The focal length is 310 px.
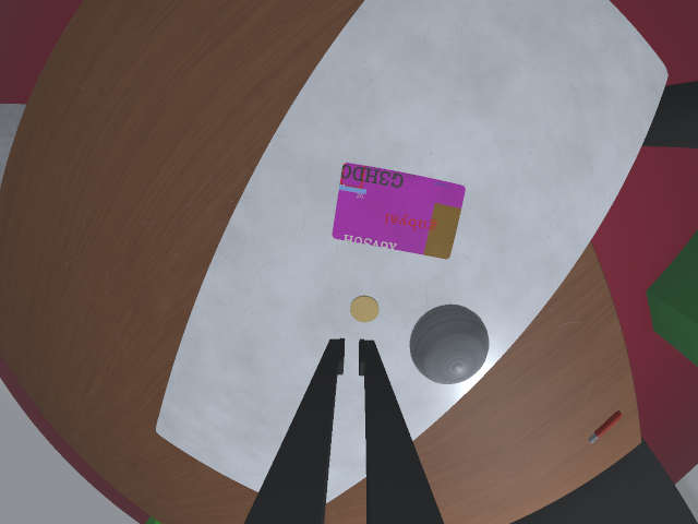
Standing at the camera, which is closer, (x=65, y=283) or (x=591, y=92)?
(x=591, y=92)

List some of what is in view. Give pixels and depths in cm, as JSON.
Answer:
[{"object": "card", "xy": [397, 211], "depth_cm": 20.8}, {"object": "plug", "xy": [605, 427], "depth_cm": 25.0}, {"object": "ball", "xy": [449, 344], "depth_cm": 17.9}, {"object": "coin", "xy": [364, 308], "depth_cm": 23.1}]

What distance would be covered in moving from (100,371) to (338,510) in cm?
37.9

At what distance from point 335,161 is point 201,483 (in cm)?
49.0

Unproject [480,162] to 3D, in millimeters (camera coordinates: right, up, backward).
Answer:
(91, 69, -193)

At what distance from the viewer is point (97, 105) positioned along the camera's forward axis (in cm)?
20.3

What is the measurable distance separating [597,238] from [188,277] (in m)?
1.189

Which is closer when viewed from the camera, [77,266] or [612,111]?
[612,111]

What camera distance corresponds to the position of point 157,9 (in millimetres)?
173

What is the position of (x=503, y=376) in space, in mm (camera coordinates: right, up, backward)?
(141, -104, -245)

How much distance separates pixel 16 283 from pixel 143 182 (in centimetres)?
37.5

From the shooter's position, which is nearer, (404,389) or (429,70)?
(429,70)

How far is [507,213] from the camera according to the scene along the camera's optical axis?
201mm

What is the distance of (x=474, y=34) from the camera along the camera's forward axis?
0.540ft

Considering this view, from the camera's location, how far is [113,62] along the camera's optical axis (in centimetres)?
18.9

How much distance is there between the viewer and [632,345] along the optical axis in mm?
955

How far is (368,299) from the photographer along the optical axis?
0.229 m

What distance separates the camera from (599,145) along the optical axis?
0.175 meters
